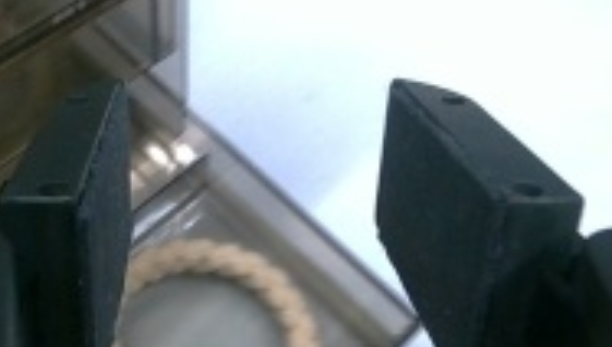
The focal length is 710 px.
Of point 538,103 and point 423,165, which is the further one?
point 538,103

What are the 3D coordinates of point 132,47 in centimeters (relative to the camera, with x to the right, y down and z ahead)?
(-4.1, -2.9, 16.2)

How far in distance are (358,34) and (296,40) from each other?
2.1 centimetres

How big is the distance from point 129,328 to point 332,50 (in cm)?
11.3

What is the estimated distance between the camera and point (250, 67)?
0.748 ft

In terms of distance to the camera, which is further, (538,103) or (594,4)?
(594,4)

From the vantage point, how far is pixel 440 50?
24.3 cm

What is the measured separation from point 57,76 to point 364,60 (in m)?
0.12

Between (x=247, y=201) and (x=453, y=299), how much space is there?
0.368 ft

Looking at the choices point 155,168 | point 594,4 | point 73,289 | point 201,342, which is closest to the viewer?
point 73,289

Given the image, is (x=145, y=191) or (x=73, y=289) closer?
(x=73, y=289)

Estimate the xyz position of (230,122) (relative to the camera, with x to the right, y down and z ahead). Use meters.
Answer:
(-0.023, -0.015, 0.215)

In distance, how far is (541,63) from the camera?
24.6 centimetres

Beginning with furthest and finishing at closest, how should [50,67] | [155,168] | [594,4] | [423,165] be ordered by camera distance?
1. [594,4]
2. [155,168]
3. [50,67]
4. [423,165]

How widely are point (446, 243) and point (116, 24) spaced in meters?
0.09

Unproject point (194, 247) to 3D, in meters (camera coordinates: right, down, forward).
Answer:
(-0.030, 0.020, 0.187)

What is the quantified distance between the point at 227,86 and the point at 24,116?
0.09m

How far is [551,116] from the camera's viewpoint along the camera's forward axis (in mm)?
234

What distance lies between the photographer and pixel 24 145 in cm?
15.3

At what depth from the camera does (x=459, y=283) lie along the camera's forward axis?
91 mm

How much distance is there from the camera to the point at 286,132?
0.709 feet

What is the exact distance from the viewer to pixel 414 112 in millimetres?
103

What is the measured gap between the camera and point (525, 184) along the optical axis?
0.09 meters
